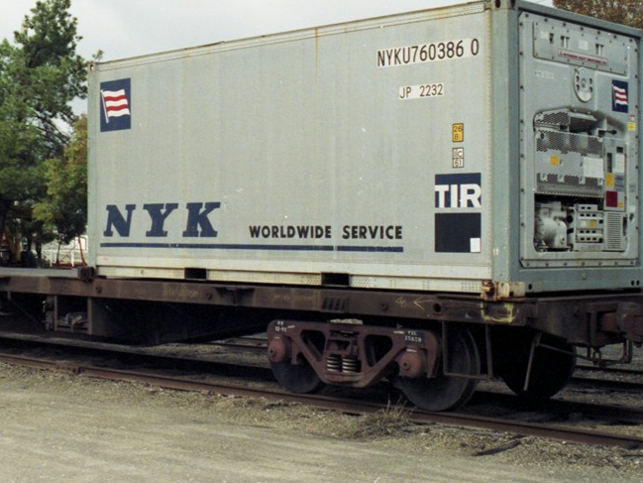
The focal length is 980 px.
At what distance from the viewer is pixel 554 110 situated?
9619 millimetres

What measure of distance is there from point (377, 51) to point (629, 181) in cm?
308

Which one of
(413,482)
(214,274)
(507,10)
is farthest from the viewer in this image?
(214,274)

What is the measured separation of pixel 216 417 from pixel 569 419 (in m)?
3.57

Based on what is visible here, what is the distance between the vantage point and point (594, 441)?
8.81 metres

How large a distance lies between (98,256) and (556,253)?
5.69m

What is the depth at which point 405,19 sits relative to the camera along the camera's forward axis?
9603 millimetres

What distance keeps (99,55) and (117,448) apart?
141 feet

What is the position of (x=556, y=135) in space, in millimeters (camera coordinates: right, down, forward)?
(2223, -1011, 9665)

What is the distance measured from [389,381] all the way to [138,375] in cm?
323

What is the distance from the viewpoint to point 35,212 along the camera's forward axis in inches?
1527

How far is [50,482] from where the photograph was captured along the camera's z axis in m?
6.90

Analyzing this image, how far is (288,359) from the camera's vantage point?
10.9 metres

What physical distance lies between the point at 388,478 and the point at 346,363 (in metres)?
2.85

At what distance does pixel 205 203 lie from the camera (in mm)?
11172

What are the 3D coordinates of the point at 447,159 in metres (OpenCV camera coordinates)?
(1.16, -0.77, 9.36)

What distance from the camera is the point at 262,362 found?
14221 mm

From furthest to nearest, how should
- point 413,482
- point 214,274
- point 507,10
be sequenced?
point 214,274 > point 507,10 > point 413,482

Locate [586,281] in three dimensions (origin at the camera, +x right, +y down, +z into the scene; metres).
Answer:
(2.59, 0.40, 10.01)

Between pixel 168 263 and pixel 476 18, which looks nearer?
pixel 476 18

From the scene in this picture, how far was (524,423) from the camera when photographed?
9471mm

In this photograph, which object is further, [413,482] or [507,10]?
[507,10]

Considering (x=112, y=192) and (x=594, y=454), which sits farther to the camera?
(x=112, y=192)
